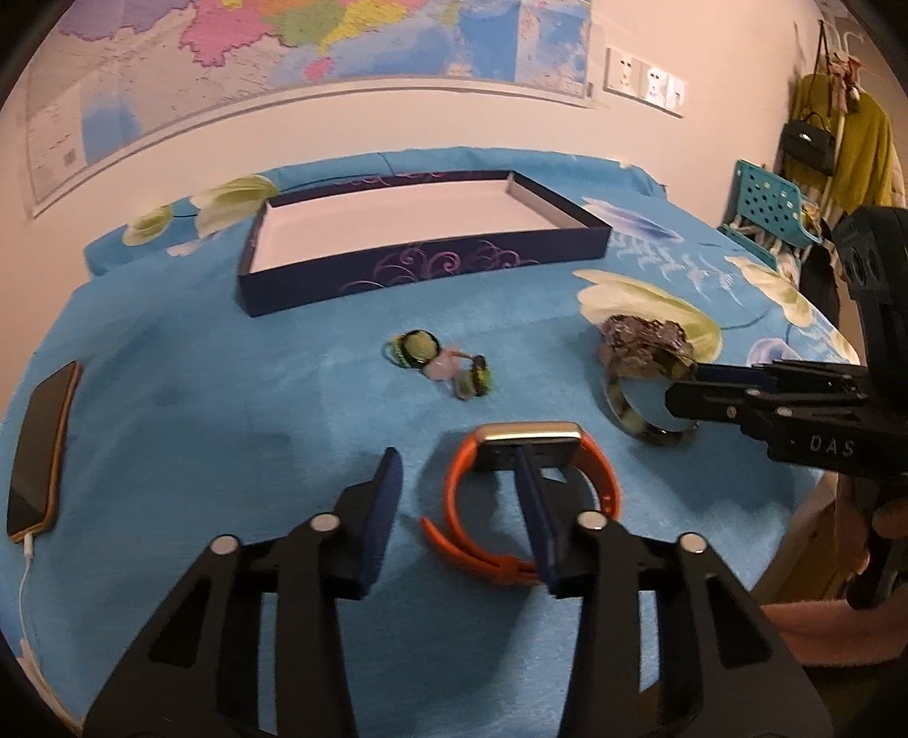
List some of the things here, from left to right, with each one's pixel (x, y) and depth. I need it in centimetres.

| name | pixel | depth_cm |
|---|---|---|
| dark blue box lid | [264, 292] | 19.8 |
| hair tie | [416, 348] | 18.0 |
| hair tie | [475, 380] | 16.2 |
| orange smartwatch | [491, 447] | 12.6 |
| bracelet | [631, 347] | 18.1 |

